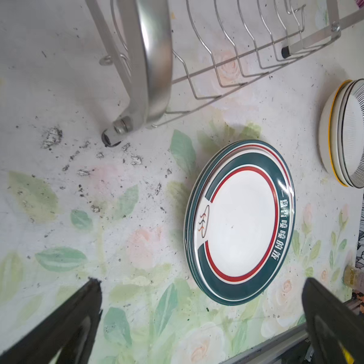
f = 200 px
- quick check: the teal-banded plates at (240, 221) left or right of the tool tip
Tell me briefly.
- The teal-banded plates at (240, 221) lies to the gripper's right.
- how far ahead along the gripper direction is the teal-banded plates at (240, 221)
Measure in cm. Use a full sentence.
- Moving straight along its axis, the tool tip reaches the level of the teal-banded plates at (240, 221) after 16.0 centimetres.
